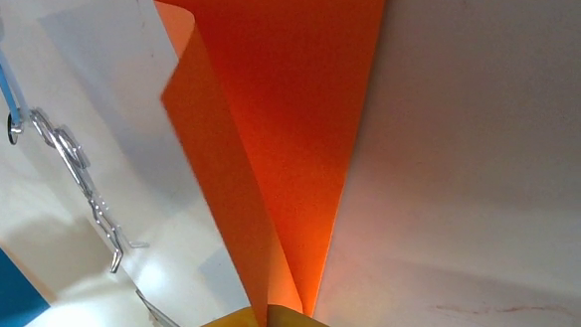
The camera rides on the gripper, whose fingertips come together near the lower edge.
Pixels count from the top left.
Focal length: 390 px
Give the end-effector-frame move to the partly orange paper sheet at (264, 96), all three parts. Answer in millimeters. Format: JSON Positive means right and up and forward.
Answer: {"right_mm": -1, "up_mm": 48, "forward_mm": 31}
